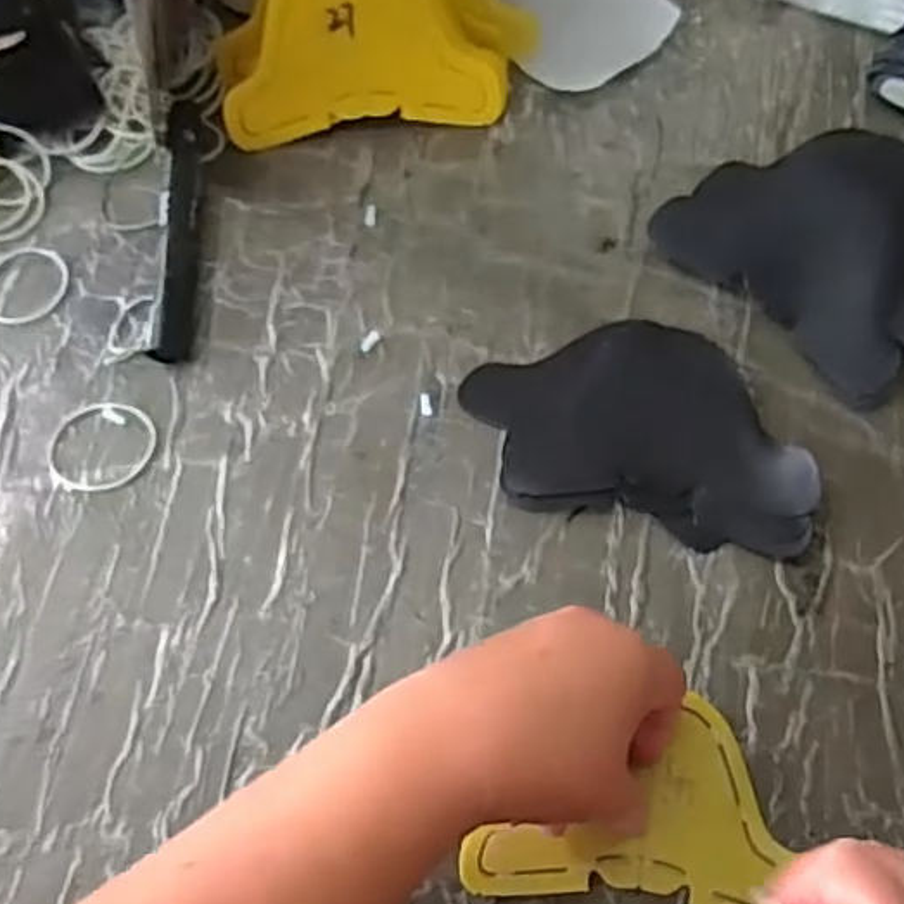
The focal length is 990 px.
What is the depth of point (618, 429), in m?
0.46
